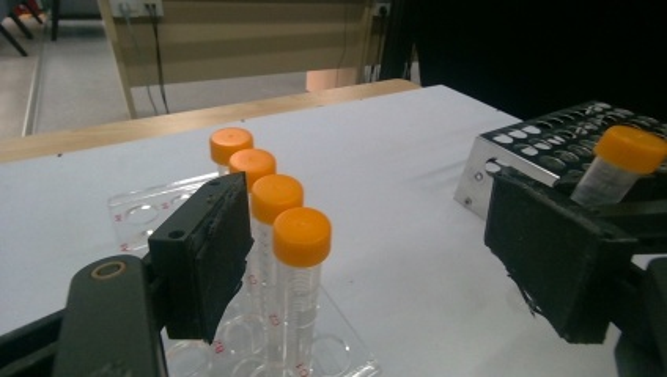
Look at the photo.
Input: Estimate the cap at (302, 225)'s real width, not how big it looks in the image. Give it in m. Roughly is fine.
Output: about 0.02 metres
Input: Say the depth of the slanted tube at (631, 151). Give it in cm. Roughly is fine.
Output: about 13 centimetres
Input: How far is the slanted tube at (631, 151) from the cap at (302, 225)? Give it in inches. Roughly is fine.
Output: about 5 inches
